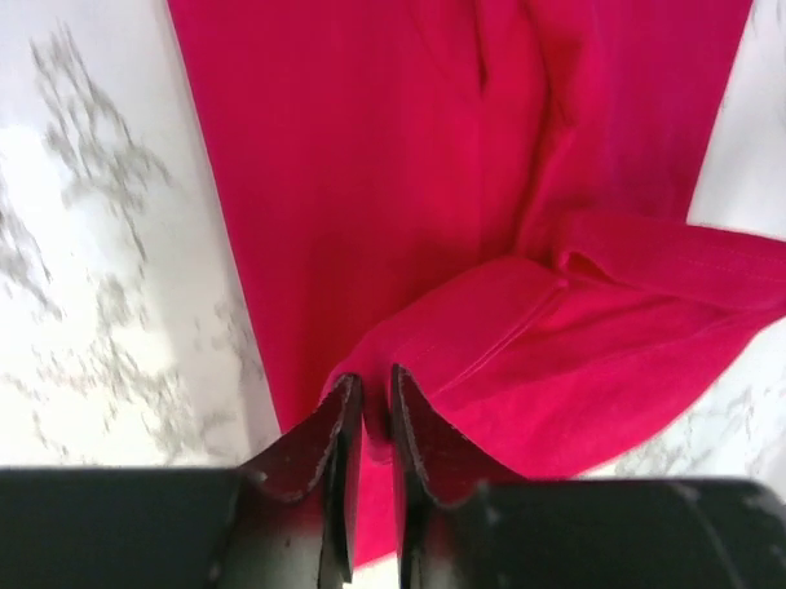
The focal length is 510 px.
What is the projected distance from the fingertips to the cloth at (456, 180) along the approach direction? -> roughly 91 mm
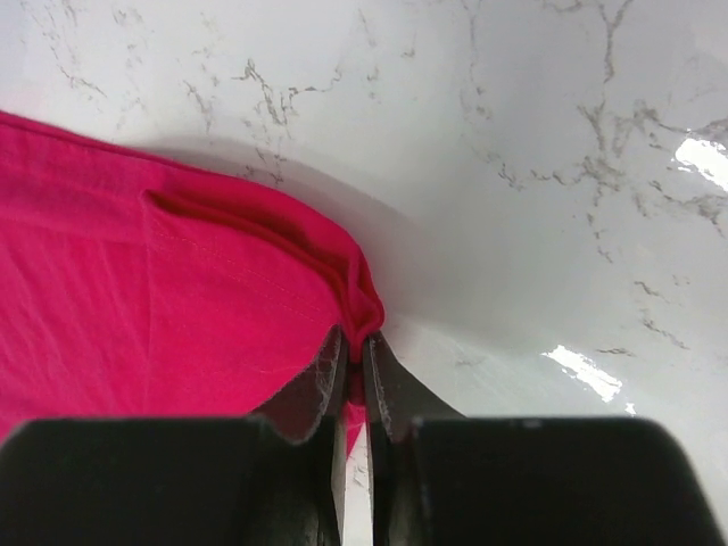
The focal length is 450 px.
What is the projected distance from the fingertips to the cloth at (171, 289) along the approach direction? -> roughly 42 mm
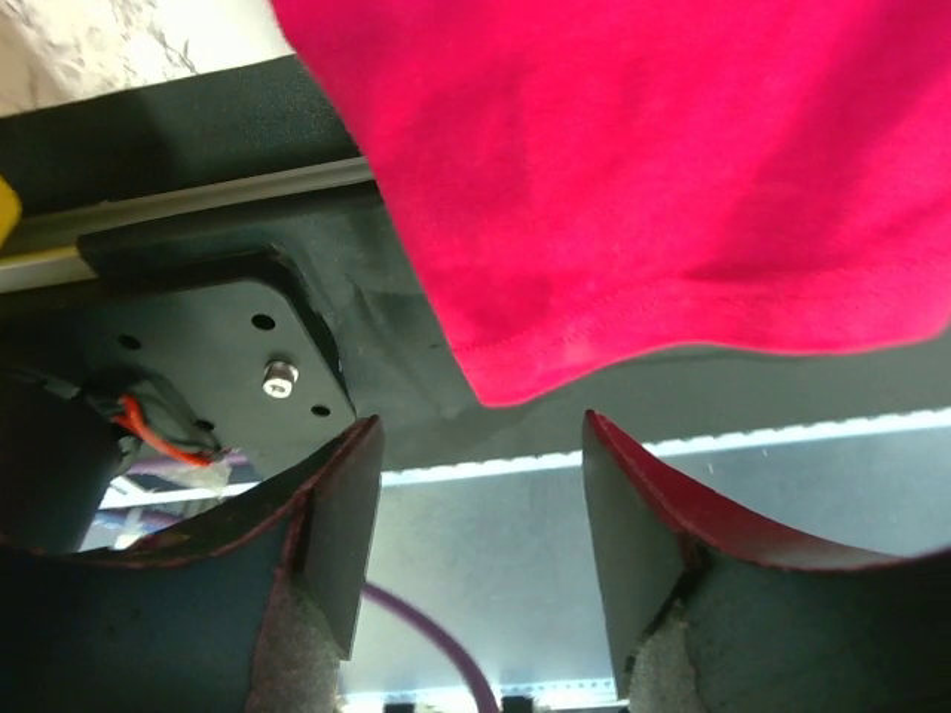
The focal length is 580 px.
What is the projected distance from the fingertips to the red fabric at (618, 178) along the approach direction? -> roughly 37 mm
